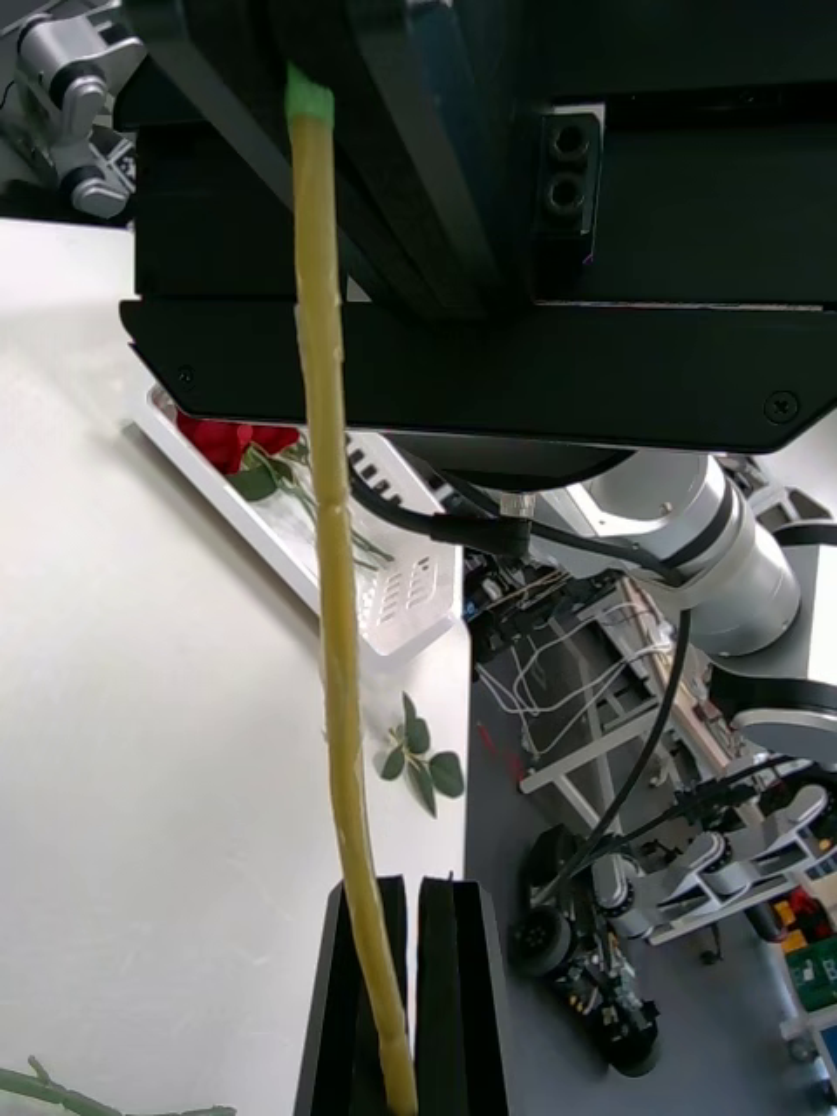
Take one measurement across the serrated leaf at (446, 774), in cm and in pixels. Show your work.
Physical span ≈ 4.5 cm
Endpoints: (441, 754), (452, 798)
Apparent span = √((452 − 441)² + (798 − 754)²) = 45 px
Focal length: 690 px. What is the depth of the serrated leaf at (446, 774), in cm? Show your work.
Depth = focal length × physical span / apparent span = 690 × 4.5 / 45 = 69.0 cm
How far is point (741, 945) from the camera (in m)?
4.053
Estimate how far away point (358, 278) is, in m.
0.094
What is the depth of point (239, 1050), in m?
0.357
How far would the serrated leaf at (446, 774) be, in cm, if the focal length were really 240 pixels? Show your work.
Depth = focal length × physical span / apparent span = 240 × 4.5 / 45 = 24.0 cm
